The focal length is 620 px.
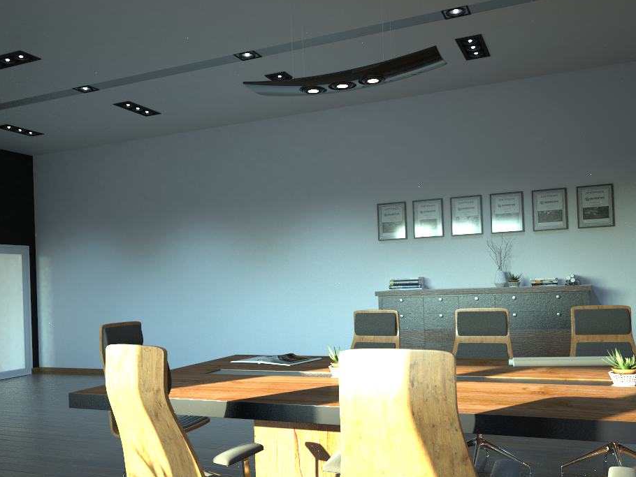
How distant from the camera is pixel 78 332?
10089 mm

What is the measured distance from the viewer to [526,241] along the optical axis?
743cm

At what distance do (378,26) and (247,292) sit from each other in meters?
4.35

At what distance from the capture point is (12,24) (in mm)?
5517

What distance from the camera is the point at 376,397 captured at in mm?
2035

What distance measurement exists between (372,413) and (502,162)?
6.10 metres

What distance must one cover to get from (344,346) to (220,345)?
195 centimetres

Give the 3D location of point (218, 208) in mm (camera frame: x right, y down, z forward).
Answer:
(-1467, -439, 9146)

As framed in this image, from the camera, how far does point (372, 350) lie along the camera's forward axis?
206 cm

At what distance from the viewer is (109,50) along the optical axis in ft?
20.3

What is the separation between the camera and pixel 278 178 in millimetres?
8778

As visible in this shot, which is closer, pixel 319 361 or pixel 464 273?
pixel 319 361

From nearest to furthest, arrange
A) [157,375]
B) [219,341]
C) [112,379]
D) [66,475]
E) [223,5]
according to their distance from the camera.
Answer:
[157,375]
[112,379]
[66,475]
[223,5]
[219,341]

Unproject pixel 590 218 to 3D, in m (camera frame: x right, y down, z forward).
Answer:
(3.11, -0.23, 7.15)

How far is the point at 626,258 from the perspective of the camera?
699 centimetres

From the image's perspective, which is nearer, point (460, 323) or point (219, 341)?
point (460, 323)

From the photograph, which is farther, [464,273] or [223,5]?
[464,273]

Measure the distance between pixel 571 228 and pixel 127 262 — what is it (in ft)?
21.3

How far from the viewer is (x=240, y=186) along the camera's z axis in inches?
355

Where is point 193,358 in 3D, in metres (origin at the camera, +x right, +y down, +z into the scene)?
(-1.88, 1.81, 9.19)

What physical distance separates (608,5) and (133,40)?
4.33 metres

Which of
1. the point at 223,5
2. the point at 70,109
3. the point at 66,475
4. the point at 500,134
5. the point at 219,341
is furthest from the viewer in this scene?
the point at 219,341

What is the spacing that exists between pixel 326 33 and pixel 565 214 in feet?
11.4
